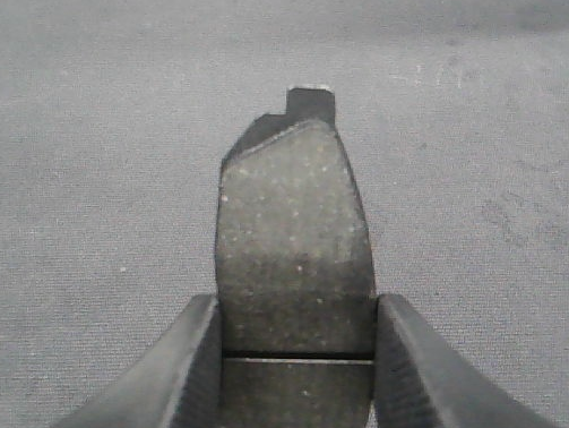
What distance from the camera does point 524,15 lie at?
21.88 inches

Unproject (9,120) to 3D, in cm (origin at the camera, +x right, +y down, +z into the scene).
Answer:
(-23.4, -8.0, 48.5)

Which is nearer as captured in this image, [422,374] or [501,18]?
[422,374]

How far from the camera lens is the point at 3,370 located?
1.142 ft

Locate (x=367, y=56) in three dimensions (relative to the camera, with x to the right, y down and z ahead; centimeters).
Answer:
(7.9, -15.0, 52.5)

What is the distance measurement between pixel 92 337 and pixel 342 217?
28.7 cm

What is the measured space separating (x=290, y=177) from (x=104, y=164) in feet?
1.198

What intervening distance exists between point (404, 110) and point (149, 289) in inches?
10.13

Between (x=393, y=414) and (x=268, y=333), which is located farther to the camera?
(x=268, y=333)

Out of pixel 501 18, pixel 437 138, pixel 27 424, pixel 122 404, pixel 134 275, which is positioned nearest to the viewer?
pixel 122 404

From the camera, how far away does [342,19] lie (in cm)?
56.3

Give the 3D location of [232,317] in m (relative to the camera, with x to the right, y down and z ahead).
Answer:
(-0.009, 0.019, 0.104)

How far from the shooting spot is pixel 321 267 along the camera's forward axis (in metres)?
0.115

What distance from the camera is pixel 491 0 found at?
0.573m

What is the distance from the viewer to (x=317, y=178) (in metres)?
0.116

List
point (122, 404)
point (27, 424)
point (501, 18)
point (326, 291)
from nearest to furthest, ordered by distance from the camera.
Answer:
point (122, 404)
point (326, 291)
point (27, 424)
point (501, 18)

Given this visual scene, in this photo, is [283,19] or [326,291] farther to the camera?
[283,19]

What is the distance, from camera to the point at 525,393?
32.8cm

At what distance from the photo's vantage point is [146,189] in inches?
17.02

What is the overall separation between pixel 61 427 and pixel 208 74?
1.553 feet

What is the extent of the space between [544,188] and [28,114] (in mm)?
427

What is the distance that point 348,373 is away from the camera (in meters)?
0.117

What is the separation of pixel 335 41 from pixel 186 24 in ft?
0.502
